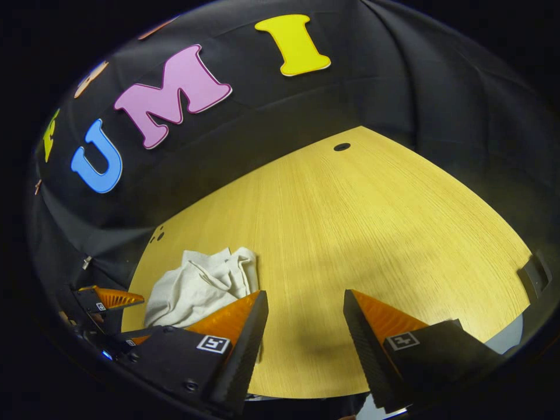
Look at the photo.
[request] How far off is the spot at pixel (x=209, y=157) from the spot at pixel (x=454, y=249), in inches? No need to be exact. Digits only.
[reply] 28
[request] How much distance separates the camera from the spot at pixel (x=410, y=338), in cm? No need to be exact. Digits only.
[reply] 5
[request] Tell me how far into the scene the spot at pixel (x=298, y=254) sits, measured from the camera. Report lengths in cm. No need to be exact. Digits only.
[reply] 31
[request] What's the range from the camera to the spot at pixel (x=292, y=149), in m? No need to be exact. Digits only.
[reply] 0.65
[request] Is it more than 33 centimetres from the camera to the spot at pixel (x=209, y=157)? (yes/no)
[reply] Yes
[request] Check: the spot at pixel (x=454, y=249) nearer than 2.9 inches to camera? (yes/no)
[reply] No
